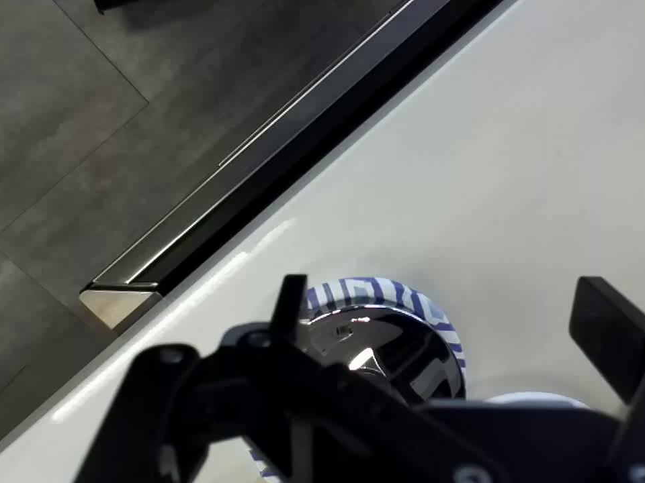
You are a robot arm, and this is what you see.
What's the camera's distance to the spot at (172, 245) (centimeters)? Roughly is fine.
Looks like 32 cm.
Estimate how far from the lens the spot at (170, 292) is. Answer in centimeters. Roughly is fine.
I'd estimate 32 cm.
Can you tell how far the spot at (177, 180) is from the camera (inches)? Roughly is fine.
About 42 in.
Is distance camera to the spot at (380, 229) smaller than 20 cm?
No.
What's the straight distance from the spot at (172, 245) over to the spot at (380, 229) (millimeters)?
Roughly 135 mm in a straight line.
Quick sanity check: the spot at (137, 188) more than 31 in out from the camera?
Yes.
